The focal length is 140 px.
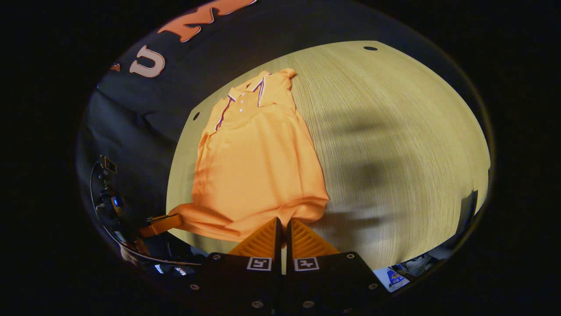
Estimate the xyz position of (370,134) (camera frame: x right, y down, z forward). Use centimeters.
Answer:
(13.9, -4.7, 18.5)

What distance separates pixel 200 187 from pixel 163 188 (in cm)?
105.5

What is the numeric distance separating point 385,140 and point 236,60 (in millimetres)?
625

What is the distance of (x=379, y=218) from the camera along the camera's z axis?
0.138 metres

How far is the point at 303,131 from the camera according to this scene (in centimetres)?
23.9

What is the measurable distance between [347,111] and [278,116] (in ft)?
0.453

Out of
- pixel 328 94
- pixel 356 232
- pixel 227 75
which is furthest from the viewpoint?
pixel 227 75

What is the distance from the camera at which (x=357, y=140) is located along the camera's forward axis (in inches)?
7.59

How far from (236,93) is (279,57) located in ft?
0.892

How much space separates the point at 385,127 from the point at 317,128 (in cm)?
12.2

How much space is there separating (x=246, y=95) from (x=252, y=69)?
256 mm

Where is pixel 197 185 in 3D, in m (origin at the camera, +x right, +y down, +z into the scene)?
(-0.217, 0.072, 0.313)

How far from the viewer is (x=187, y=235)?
0.940ft

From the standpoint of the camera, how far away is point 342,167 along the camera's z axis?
0.191 metres

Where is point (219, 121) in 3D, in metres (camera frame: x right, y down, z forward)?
(-0.188, -0.139, 0.384)

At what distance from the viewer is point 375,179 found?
0.527ft

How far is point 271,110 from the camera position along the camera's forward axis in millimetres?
295

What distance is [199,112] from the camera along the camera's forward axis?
1.837 feet

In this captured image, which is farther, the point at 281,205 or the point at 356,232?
the point at 281,205

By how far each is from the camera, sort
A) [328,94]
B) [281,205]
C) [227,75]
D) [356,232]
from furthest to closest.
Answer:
[227,75]
[328,94]
[281,205]
[356,232]

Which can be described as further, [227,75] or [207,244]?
[227,75]

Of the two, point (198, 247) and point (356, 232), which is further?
point (198, 247)

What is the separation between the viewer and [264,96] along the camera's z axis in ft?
1.074
